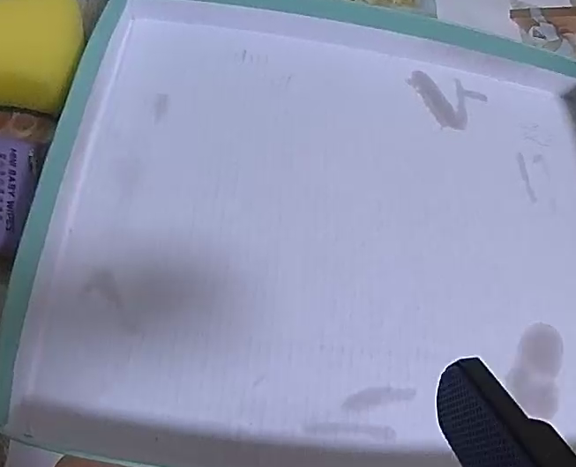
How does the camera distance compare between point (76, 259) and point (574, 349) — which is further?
point (574, 349)

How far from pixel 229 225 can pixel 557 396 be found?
0.563 feet

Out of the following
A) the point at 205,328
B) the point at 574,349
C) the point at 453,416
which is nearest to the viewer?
the point at 453,416

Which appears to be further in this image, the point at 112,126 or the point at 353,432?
the point at 112,126

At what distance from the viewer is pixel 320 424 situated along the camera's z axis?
0.664ft

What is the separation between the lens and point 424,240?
24.6cm

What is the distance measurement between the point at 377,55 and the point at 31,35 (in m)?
0.19

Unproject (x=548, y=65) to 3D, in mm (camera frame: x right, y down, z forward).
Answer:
(167, -101, 301)

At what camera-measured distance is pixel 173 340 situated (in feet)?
0.68

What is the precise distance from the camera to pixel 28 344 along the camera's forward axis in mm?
193

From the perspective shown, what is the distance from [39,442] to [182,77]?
0.18m

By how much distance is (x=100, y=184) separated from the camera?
0.23 metres

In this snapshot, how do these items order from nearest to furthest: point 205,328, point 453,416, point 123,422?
1. point 453,416
2. point 123,422
3. point 205,328

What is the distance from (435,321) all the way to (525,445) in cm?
15.3

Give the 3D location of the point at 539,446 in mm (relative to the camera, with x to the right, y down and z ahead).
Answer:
(42, 35, 77)

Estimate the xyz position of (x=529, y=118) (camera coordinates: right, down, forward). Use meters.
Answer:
(0.146, -0.065, 0.296)

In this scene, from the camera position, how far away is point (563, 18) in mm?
356

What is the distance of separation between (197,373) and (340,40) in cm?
19.4

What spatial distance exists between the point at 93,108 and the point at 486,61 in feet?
0.74

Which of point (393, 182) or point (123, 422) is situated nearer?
point (123, 422)

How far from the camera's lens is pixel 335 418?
0.20 m

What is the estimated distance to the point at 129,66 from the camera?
0.26 m

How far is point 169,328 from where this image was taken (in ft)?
0.68
